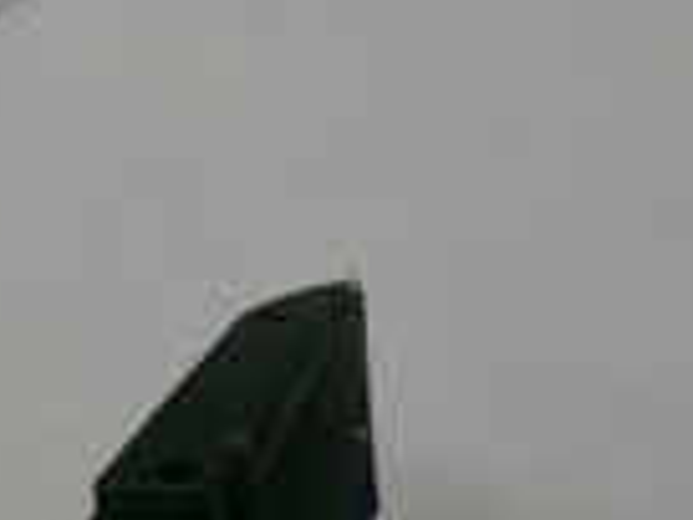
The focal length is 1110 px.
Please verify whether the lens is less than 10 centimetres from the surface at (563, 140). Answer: no
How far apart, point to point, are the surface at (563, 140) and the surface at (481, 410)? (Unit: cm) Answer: around 7.0 centimetres
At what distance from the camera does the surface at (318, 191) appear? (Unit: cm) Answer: around 22.2 centimetres
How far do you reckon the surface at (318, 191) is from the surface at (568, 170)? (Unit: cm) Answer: around 4.9 centimetres
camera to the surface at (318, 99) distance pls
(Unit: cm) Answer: around 24.4 centimetres
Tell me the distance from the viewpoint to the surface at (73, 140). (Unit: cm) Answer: around 24.6 centimetres
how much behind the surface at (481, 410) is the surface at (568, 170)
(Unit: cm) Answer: around 3.9 centimetres
